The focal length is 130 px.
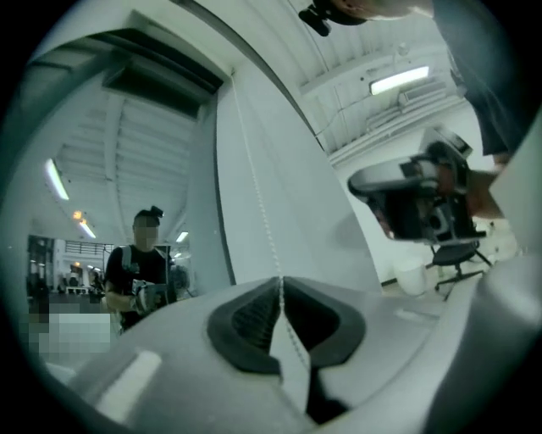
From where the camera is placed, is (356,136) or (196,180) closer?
(196,180)

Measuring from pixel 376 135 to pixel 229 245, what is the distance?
264.1 centimetres

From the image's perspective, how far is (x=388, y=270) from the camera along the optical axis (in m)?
1.689

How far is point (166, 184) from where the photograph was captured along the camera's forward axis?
192.6 centimetres

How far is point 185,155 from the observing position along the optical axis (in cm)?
160.3

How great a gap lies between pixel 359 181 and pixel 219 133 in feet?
2.027

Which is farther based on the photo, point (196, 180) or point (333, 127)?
point (333, 127)

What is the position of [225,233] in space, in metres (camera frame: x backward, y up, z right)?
(-0.375, -0.054, -0.157)

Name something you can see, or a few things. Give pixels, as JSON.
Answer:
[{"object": "chain", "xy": [255, 186]}]

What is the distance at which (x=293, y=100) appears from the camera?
114.2cm

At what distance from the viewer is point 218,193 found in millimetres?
429

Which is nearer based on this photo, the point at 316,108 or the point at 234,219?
the point at 234,219

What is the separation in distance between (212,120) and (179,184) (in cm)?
211.3

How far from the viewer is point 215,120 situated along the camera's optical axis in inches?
22.53

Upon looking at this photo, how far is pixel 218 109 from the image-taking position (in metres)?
0.595

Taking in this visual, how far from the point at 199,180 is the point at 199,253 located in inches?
13.56

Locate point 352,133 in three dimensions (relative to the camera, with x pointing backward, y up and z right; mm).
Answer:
(-1919, 1545, 1418)

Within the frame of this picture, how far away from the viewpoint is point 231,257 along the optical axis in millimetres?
348
